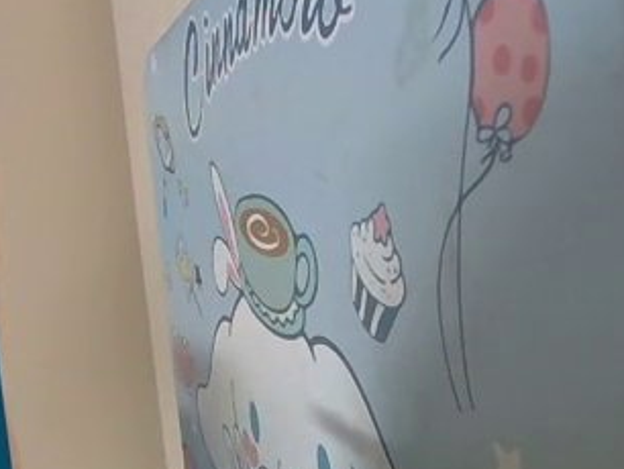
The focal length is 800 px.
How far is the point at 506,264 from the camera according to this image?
83 mm

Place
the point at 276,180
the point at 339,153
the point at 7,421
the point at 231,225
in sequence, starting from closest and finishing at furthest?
the point at 339,153, the point at 276,180, the point at 231,225, the point at 7,421

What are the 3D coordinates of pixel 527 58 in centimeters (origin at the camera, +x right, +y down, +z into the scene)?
(2.0, -1.7, 7.8)

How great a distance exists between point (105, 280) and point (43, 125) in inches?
6.03

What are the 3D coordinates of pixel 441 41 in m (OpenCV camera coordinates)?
(0.014, -0.021, 0.090)

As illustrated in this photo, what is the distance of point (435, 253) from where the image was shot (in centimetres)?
9.4

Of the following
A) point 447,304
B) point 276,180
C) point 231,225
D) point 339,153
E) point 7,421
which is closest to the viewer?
point 447,304

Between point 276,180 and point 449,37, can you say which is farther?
point 276,180

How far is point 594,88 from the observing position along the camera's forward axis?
0.07m

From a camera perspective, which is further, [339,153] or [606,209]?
[339,153]

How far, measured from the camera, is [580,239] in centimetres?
7.4

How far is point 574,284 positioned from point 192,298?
0.13 metres

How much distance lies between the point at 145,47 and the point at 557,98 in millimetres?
531

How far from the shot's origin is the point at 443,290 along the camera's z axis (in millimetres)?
93

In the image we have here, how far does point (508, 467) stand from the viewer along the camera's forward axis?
84 mm

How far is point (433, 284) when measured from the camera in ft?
0.31

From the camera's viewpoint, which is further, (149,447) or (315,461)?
(149,447)

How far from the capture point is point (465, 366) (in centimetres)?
9.0

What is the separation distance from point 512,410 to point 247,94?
0.276 feet

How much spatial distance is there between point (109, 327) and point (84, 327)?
22 mm

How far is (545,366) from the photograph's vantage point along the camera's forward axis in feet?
0.26

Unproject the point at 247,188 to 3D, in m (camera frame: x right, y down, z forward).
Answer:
(-0.012, -0.009, 0.151)
